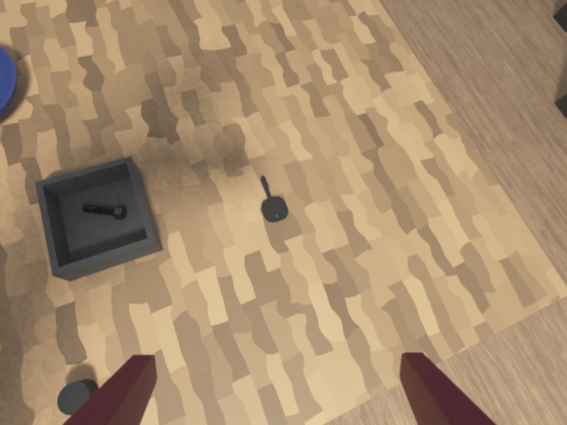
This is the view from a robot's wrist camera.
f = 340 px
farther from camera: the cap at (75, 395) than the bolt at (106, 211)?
No.
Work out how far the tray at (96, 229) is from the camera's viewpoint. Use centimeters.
33.8 centimeters.
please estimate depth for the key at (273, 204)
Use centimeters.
36.7 centimeters.
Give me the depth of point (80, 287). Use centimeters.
32.0 centimeters.
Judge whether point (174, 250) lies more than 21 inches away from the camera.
No.
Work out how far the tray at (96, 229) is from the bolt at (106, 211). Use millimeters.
22 millimeters.
